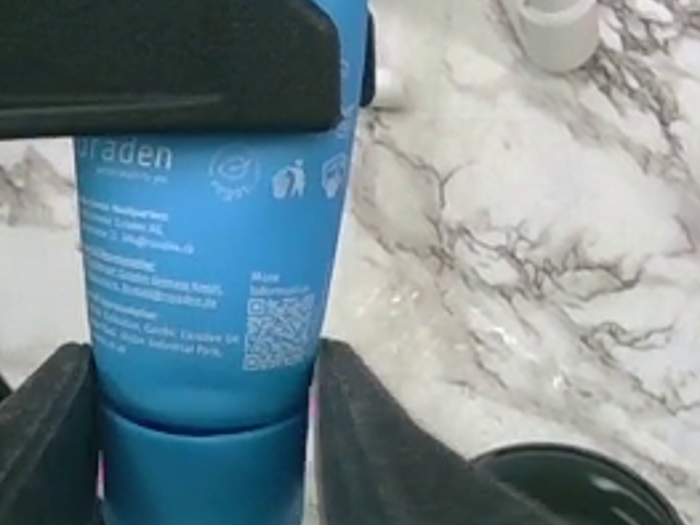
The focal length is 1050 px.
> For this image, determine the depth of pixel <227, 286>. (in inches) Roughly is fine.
approx. 5 in
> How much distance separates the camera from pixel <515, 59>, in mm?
approx. 501 mm
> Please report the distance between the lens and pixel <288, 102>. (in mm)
approx. 116 mm
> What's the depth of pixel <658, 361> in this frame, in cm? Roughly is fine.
approx. 43 cm
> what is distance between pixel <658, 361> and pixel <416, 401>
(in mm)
approx. 98 mm
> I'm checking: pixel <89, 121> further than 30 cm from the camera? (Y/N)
N
